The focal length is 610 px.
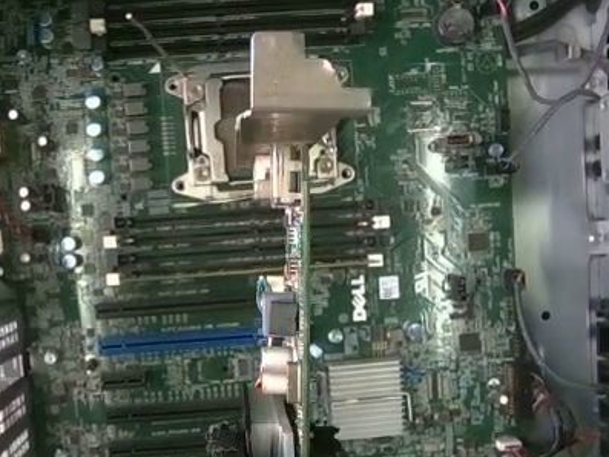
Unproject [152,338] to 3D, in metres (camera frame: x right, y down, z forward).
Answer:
(-0.086, 0.062, 0.332)

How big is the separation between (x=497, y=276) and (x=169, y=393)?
0.20 m

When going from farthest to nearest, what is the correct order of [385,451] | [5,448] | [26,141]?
1. [385,451]
2. [26,141]
3. [5,448]

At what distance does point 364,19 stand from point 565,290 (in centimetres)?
20.2

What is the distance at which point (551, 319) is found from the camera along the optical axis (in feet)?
1.25

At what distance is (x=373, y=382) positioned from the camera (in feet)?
1.14

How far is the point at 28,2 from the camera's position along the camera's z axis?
33.0 centimetres

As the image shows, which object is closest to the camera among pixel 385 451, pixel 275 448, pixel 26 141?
pixel 275 448

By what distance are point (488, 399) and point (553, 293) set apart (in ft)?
0.26

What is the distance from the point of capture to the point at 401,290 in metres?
0.36

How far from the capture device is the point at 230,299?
33.9 centimetres

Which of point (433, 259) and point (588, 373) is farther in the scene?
point (588, 373)

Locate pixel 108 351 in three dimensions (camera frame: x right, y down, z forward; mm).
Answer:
(-110, 69, 327)

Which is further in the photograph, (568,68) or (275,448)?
(568,68)

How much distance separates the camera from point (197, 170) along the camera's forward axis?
0.34 metres

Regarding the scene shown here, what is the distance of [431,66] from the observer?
35.9cm

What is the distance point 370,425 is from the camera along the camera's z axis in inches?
13.70

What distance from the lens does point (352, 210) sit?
0.35 m

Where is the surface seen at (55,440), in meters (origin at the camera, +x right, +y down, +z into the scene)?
(-0.144, 0.124, 0.330)

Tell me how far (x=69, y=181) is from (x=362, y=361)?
0.20 metres

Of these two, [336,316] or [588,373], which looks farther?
[588,373]

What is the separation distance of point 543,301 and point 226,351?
0.20m

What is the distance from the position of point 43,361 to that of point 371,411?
0.19m
